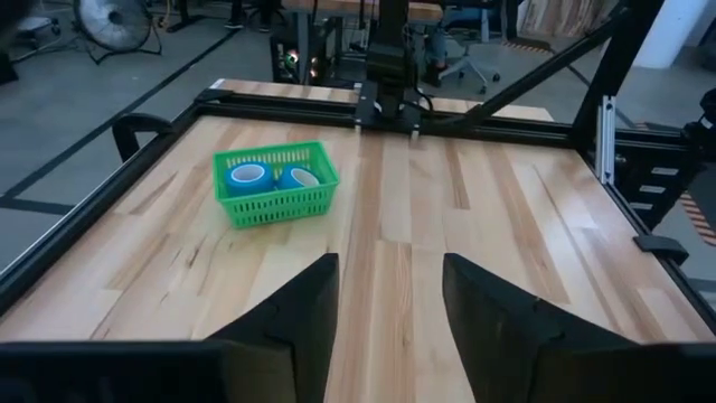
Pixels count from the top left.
The tape sits toward which compass direction, west or east, if this photo was taken with the camera level and looking north?
Answer:
west
Rotating the image by a full turn, which half holds the tape, right or left?
Answer:
left
